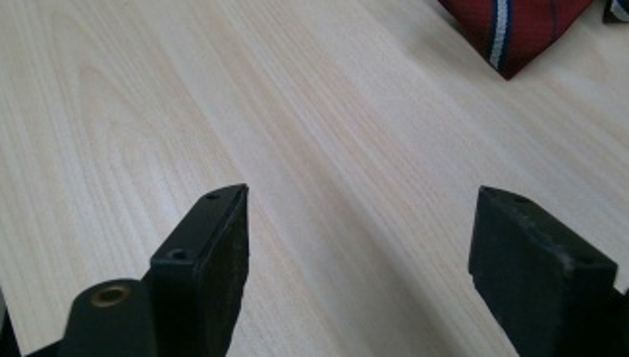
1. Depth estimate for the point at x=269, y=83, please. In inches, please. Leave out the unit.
7.0
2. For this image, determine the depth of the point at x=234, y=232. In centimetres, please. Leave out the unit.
8.6
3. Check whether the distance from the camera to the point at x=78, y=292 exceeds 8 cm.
yes
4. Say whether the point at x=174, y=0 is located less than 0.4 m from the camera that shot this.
yes
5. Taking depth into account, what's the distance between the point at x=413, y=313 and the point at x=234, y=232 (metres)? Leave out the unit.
0.080
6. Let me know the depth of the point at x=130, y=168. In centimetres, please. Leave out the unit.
17.8
